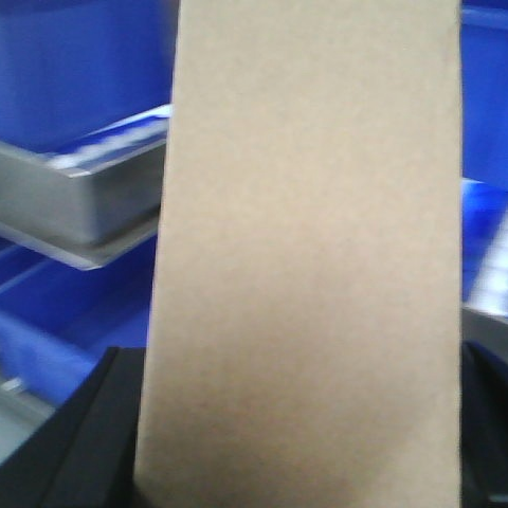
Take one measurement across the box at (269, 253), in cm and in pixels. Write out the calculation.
Actual size ≈ 4.8 cm
Edges: (157, 253), (459, 254)
Size in the image = √((459 - 157)² + (254 - 253)²) = 302 px
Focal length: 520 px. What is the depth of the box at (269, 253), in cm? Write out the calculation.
Distance = focal length × actual size / size in the image = 520 × 4.8 / 302 = 8.3 cm
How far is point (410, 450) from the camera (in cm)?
8.1
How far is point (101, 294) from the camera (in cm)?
98.9
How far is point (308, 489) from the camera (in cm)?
8.0
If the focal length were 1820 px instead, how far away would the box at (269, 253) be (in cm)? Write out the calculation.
Distance = focal length × actual size / size in the image = 1820 × 4.8 / 302 = 28.9 cm
